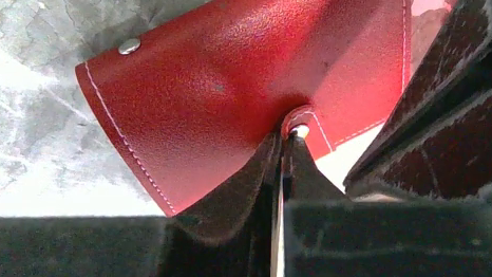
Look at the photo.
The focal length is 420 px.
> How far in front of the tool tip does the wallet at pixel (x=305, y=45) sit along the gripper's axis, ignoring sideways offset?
Around 1.7 cm forward.
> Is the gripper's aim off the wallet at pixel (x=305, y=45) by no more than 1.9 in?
yes
